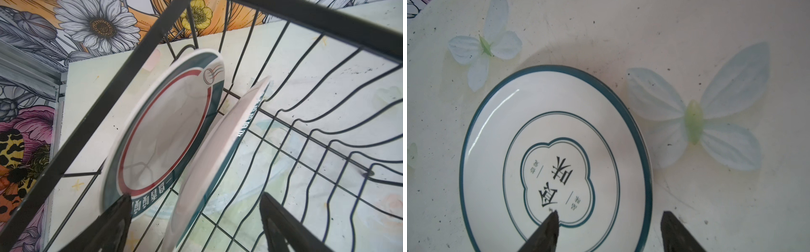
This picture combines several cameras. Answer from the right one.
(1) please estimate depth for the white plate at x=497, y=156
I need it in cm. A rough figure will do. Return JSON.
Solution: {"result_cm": 16}
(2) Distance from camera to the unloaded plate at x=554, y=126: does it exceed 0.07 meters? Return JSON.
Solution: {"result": true}
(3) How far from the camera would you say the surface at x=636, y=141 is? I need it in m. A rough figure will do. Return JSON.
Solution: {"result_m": 0.11}
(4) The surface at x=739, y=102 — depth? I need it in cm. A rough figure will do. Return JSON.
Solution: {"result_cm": 12}
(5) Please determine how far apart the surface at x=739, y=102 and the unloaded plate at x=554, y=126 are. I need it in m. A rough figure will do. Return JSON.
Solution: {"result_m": 0.15}
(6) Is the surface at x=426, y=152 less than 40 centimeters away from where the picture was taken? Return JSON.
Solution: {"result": true}
